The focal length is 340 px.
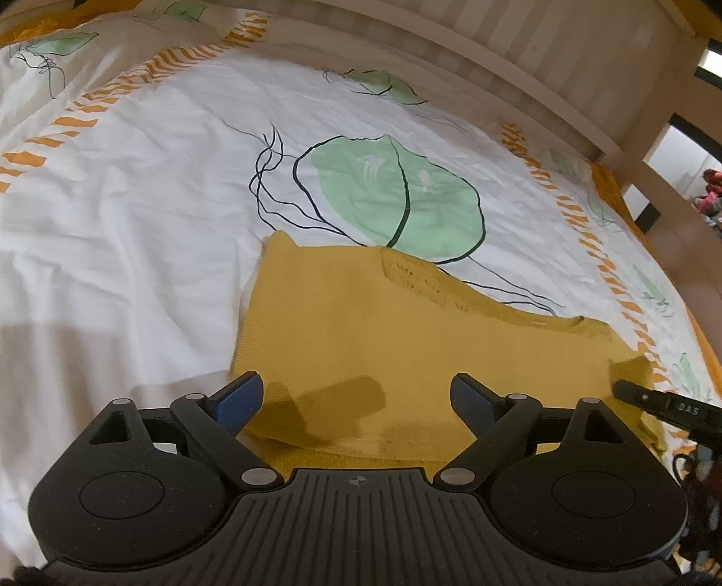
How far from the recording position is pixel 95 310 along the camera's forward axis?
14.4 cm

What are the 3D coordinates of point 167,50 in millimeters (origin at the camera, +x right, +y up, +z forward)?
(-360, 478, 427)

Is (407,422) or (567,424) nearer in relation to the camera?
(567,424)

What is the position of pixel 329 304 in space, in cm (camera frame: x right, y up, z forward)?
(-1.7, -0.1, 20.5)

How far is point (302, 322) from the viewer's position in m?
0.188

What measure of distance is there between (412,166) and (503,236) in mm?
153

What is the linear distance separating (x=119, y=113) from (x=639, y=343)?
0.738 metres

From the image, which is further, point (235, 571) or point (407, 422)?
point (407, 422)

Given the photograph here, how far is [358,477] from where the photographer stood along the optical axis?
0.062 meters

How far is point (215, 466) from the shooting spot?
64 millimetres

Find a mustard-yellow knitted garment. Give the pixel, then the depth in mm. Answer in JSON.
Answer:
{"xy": [406, 325], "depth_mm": 217}

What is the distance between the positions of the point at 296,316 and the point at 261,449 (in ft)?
0.256

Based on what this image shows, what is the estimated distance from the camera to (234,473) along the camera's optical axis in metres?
0.060

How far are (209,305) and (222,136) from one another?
8.87 inches

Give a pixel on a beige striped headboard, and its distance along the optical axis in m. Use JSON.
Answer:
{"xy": [542, 59], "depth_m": 0.772}

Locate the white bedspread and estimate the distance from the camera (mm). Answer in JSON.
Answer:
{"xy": [113, 217], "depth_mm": 188}

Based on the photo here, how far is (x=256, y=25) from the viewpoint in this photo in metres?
0.663

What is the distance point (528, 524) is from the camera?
44 mm

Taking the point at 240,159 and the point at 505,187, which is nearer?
the point at 240,159

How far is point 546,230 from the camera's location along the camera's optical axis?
17.27 inches
